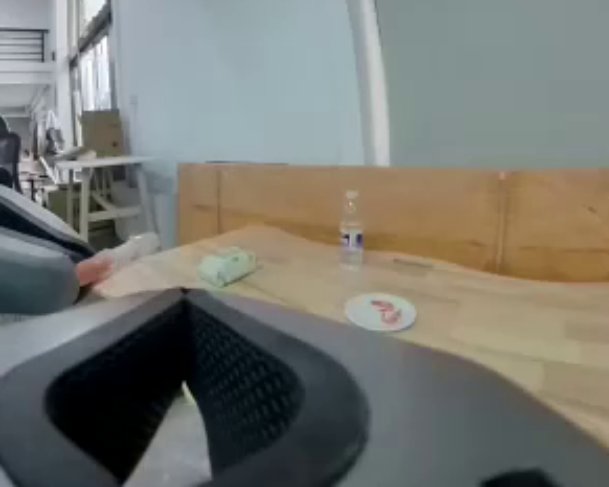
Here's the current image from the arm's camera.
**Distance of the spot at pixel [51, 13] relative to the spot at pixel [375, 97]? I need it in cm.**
approximately 588.3 cm

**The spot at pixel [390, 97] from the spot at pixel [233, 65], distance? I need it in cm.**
approximately 77.2 cm

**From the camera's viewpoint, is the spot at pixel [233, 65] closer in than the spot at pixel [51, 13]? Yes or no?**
yes

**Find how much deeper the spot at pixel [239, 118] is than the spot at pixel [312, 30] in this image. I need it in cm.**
approximately 37.1 cm

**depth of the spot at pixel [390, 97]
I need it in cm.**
approximately 116.4 cm

